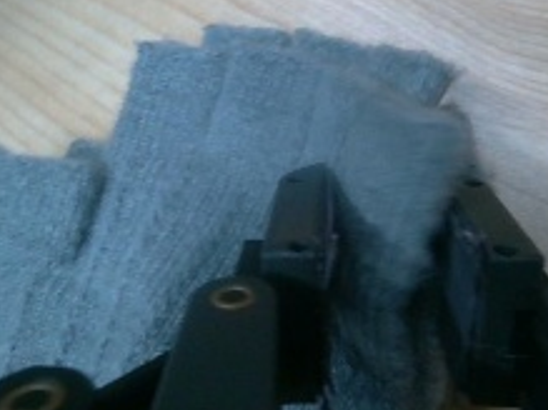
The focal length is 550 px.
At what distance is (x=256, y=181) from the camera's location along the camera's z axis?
0.340 ft

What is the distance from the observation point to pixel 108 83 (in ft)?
0.513

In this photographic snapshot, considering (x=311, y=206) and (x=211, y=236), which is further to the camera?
(x=211, y=236)

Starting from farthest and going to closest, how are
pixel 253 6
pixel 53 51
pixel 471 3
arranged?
1. pixel 53 51
2. pixel 253 6
3. pixel 471 3

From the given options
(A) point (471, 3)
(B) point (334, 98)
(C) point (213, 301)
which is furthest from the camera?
(A) point (471, 3)

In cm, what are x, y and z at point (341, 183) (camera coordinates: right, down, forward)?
(1.2, -0.4, 9.4)

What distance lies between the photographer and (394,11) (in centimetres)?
13.1

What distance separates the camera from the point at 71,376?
0.062 meters

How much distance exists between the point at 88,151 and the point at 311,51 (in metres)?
0.064

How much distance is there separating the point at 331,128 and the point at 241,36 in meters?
0.039

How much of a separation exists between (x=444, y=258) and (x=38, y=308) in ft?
0.268

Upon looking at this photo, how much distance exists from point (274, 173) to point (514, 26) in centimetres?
6.8

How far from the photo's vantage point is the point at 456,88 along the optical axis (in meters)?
0.120

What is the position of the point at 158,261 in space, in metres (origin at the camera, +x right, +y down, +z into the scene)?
(-0.022, 0.011, 0.107)

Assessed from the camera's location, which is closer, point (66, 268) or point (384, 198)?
point (384, 198)

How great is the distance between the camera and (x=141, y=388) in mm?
66

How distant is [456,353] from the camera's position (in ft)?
0.253

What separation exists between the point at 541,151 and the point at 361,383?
6.3cm

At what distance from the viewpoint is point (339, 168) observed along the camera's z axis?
0.095 metres

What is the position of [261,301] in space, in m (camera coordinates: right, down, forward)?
(-0.001, 0.012, 0.069)

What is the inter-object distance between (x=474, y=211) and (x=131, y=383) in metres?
0.052

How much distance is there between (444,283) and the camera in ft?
0.274

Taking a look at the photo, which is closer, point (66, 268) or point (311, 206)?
point (311, 206)
